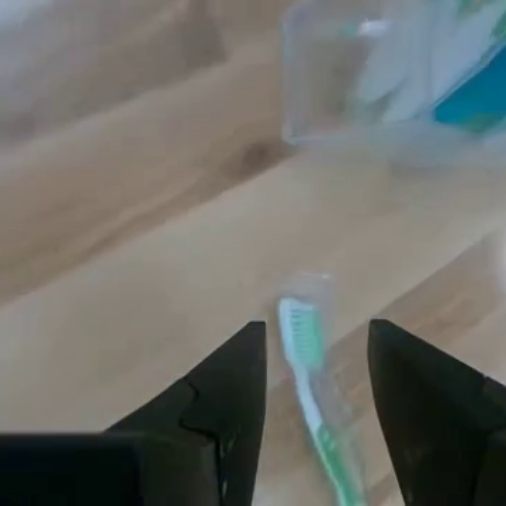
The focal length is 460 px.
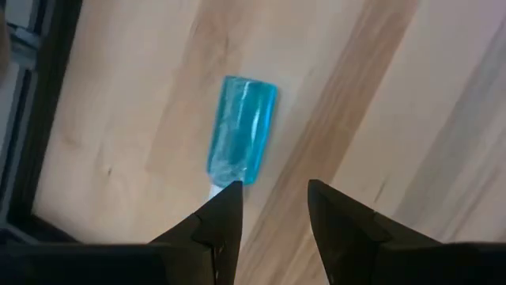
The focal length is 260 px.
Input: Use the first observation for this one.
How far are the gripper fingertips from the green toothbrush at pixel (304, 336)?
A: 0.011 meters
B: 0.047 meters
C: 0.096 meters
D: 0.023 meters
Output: C
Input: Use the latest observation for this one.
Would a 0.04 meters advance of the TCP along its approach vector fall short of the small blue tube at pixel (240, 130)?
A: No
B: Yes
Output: B
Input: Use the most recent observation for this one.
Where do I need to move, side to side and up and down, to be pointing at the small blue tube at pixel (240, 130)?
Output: left by 0.019 meters, up by 0.009 meters
